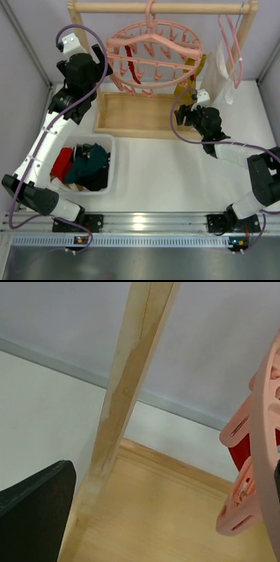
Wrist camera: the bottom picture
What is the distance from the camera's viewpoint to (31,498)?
0.364 feet

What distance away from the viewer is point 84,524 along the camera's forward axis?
49.1 cm

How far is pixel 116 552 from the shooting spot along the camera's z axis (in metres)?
0.504

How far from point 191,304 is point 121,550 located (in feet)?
1.210

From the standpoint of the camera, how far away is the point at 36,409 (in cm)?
59.8

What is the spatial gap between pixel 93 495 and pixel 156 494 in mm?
210

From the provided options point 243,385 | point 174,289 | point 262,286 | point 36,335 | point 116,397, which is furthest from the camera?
point 36,335

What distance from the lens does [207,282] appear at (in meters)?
0.447

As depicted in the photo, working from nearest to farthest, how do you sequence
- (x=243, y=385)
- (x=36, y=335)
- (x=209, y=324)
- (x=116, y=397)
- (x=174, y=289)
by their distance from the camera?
(x=174, y=289)
(x=116, y=397)
(x=209, y=324)
(x=243, y=385)
(x=36, y=335)

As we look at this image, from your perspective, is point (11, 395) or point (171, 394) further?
point (171, 394)

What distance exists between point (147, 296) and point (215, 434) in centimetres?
52.5

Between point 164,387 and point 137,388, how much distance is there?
45.0 centimetres

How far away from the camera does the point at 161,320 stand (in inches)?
6.20

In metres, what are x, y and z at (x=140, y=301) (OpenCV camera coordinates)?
(0.000, -0.052, 0.149)

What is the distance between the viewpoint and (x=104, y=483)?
345 mm

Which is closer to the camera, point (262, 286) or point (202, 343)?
point (262, 286)

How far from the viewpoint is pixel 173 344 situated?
0.553 meters

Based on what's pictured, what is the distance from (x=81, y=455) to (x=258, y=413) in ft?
1.456

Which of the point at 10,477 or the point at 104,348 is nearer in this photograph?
the point at 10,477

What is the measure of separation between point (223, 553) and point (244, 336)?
33.8 cm

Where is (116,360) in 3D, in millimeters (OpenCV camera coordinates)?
(-12, -33, 185)

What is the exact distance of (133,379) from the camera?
19.2 centimetres

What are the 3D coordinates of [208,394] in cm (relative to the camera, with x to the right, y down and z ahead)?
(12.7, -5.1, 62.5)
